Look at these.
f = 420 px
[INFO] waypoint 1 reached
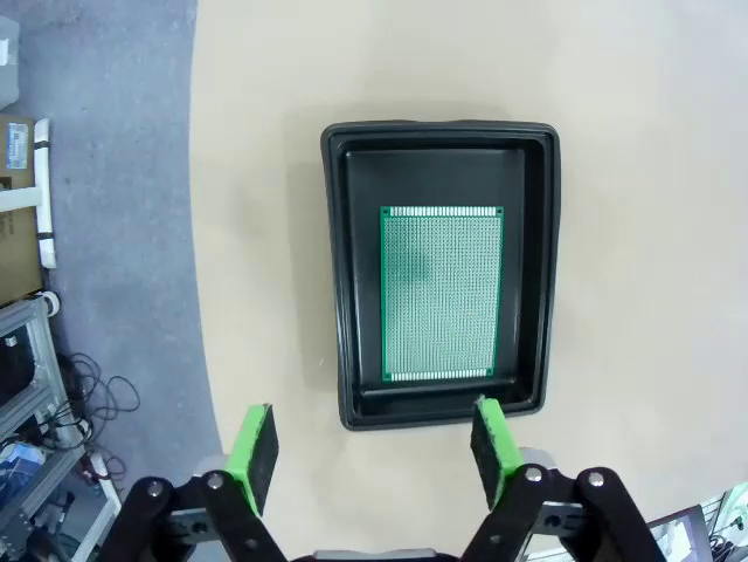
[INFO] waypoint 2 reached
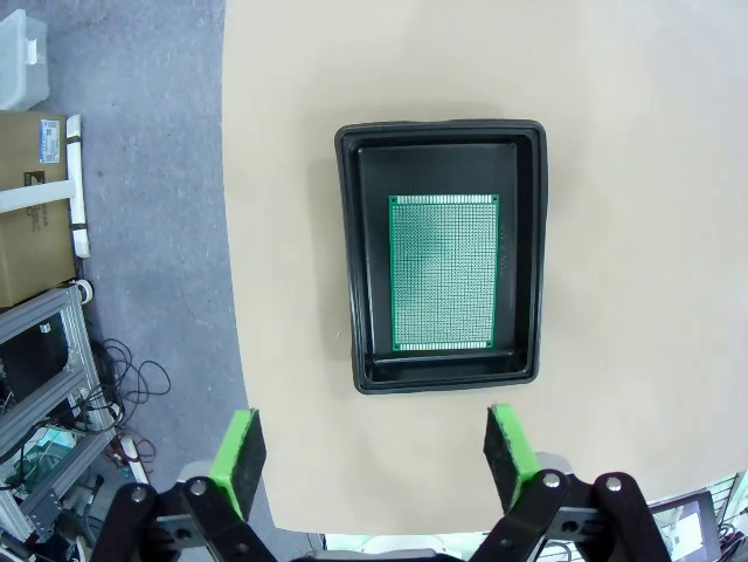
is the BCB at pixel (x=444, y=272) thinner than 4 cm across no
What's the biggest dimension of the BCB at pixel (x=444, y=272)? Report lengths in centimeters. 11.9 cm
